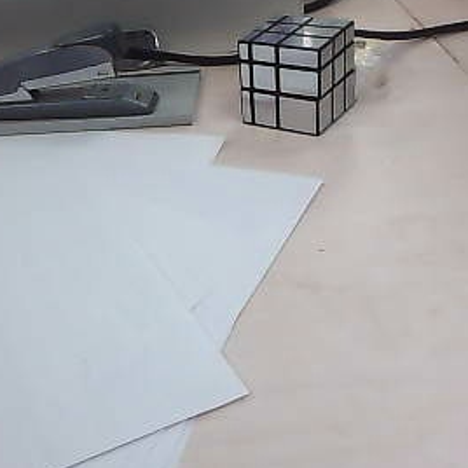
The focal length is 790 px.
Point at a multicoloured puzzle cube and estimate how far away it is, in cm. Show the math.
Pixel: (294, 60)
Edge pixels: (240, 75), (353, 75)
Size in the image = 353 − 240 = 113 px
True size ≈ 7.4 cm
Distance from the camera = focal length × true size ÷ size in the image = 790 × 7.4 ÷ 113 = 51.7 cm
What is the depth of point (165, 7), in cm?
61.9
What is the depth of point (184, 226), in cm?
42.3
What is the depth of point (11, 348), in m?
0.347
